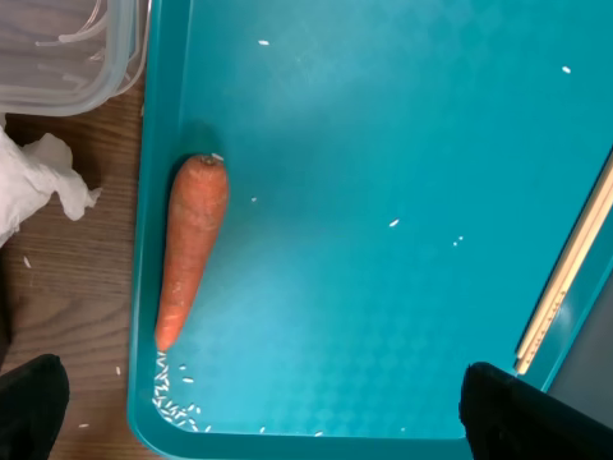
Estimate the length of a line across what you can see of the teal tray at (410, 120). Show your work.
Actual size ≈ 27.3 cm
Edge pixels: (136, 227), (569, 230)
Apparent size = √((569 − 136)² + (230 − 227)²) = 433 px
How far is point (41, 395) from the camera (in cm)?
8.5
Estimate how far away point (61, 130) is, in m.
0.217
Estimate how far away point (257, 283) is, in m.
0.262
